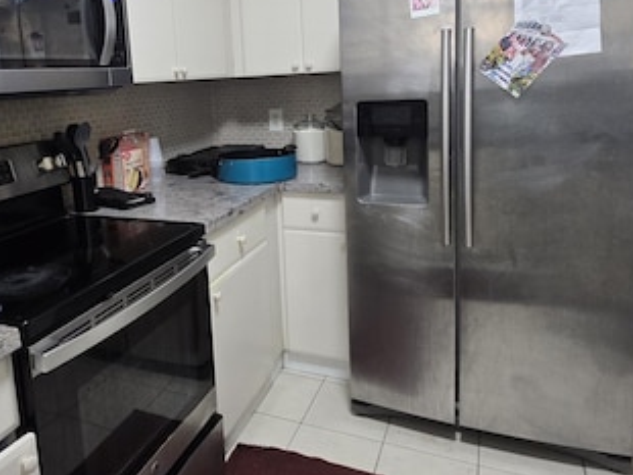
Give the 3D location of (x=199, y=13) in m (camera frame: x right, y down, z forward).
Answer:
(-0.49, -0.92, 1.98)

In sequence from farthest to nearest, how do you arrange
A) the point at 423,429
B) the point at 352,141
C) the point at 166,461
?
the point at 423,429
the point at 352,141
the point at 166,461

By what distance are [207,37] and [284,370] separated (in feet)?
4.91

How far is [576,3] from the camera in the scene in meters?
1.49

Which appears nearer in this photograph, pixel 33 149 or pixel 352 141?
pixel 33 149

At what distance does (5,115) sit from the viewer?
4.88ft

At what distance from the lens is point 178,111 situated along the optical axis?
2.45 meters

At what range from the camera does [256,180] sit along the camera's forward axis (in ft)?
6.80

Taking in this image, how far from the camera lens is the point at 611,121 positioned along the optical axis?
5.18 ft

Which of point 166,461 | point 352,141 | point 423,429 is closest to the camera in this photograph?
point 166,461

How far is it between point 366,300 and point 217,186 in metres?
0.71

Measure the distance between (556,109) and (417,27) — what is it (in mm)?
463

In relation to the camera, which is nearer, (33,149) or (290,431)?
(33,149)

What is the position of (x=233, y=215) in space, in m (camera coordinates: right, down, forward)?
(-0.29, -0.08, 1.72)

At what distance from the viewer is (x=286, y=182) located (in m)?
2.11

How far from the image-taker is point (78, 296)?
102 centimetres

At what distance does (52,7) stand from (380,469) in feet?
5.75

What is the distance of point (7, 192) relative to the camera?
141 centimetres

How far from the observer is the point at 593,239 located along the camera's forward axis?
5.59ft

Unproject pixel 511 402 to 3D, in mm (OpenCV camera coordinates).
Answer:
(614, 521, 1939)

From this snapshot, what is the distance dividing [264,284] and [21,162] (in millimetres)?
1002

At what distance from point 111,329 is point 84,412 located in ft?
0.61

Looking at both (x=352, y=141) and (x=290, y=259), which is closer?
(x=352, y=141)
